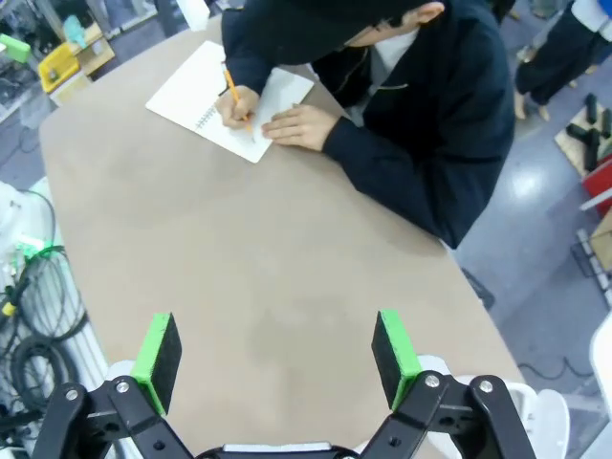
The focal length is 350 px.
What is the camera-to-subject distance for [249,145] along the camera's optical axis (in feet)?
1.982

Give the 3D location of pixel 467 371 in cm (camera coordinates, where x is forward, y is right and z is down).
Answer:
(50.7, 26.7, 22.1)

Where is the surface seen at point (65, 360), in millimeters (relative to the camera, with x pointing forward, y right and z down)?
(623, -547, 277)

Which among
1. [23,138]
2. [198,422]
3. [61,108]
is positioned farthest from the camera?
[23,138]

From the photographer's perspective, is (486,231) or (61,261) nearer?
(61,261)

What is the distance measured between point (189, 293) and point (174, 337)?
17.18 inches

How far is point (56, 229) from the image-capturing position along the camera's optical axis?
0.694 metres

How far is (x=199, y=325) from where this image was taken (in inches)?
20.67

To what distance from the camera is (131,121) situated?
0.623 m

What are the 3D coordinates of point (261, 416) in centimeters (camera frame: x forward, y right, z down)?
(48.9, -6.9, 27.6)

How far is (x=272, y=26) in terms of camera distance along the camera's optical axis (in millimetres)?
314

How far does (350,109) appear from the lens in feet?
2.640

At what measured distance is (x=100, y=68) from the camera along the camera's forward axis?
1644 mm

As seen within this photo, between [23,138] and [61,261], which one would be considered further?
[23,138]

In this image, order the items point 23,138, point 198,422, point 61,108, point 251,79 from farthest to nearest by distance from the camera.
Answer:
point 23,138, point 61,108, point 251,79, point 198,422

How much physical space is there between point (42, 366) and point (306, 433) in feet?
2.087

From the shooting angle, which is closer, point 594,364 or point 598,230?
point 594,364

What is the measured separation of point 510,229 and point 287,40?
1.566m

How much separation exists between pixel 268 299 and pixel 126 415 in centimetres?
46.3

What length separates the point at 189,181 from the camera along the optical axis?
58.9 cm

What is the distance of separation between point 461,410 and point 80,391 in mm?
110

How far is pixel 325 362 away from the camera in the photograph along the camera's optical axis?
0.513 m

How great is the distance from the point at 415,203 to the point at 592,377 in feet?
5.782
